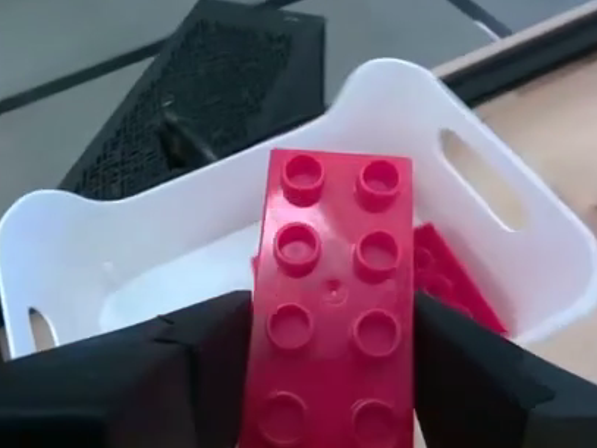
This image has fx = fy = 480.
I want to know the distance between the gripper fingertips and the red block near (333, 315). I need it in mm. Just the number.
15
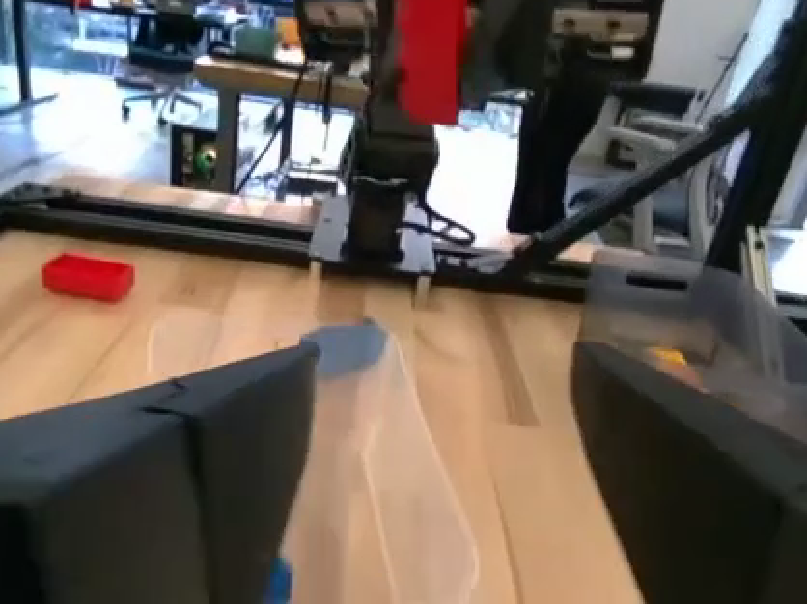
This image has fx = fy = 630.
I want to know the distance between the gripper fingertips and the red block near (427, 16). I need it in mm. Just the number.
177
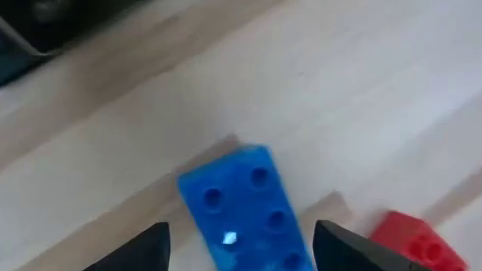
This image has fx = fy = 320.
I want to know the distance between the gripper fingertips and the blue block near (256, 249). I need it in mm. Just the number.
6
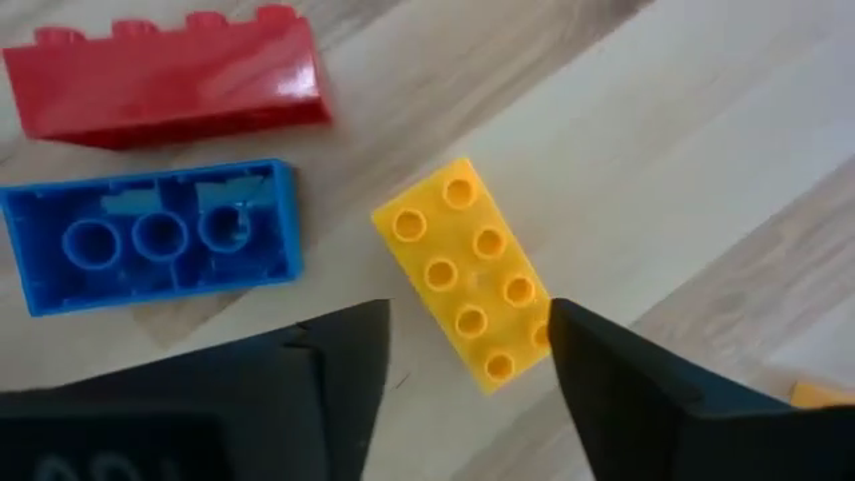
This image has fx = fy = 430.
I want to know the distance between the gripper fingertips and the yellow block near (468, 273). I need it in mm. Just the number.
23
